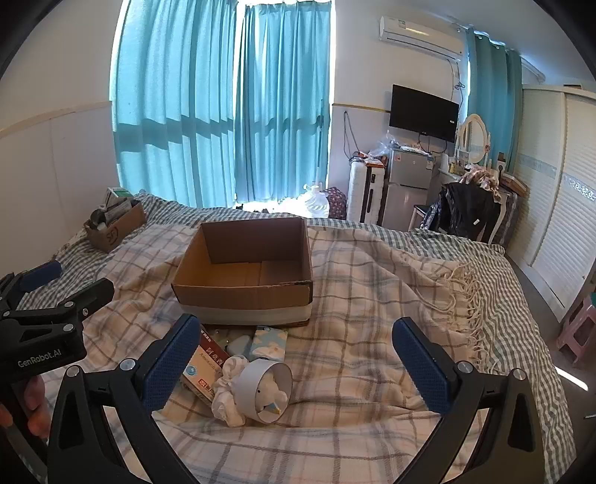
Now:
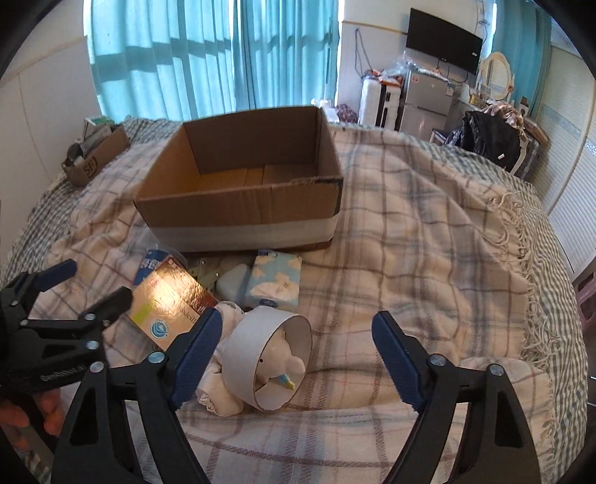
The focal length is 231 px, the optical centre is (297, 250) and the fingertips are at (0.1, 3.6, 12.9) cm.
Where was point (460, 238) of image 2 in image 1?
[409, 311]
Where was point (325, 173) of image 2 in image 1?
[303, 275]
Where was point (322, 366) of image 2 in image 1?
[299, 399]
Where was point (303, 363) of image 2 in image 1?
[286, 395]
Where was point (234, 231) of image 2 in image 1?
[241, 313]
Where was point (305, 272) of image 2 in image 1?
[289, 342]
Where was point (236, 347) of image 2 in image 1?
[243, 381]
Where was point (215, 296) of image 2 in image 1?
[227, 353]
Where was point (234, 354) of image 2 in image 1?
[242, 386]
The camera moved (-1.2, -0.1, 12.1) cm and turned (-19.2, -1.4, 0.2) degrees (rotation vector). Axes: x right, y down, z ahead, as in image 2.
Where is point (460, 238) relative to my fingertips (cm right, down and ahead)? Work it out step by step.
Same point in image 1: (409, 311)
Lens distortion: too large to triangulate
Depth ≈ 25.2 cm
Right of the camera ≈ 21.8 cm
Down from the camera ≈ -1.6 cm
Offset = (right, down, depth) - fingertips = (21.8, -1.6, 25.2) - (0.1, 3.6, 12.9) = (21.7, -5.2, 12.3) cm
Between the fingers? no
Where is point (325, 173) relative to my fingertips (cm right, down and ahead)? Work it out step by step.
Same point in image 1: (303, 275)
Lens distortion: too large to triangulate
Depth ≈ 27.0 cm
Right of the camera ≈ 3.4 cm
Down from the camera ≈ -9.4 cm
Offset = (right, down, depth) - fingertips = (3.4, -9.4, 27.0) - (0.1, 3.6, 12.9) = (3.3, -13.0, 14.1) cm
Between the fingers? no
